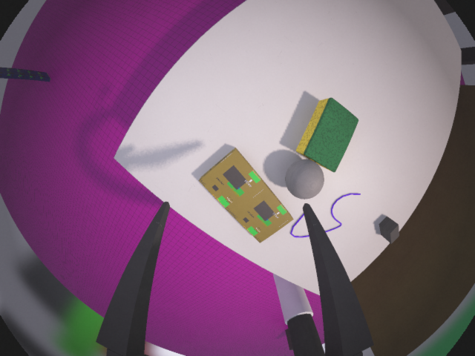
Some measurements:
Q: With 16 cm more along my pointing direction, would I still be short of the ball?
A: No.
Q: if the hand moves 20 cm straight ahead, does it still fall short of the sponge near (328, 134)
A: No.
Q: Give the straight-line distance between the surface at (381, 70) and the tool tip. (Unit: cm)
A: Around 37.5 cm.
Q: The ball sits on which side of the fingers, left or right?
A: Right.
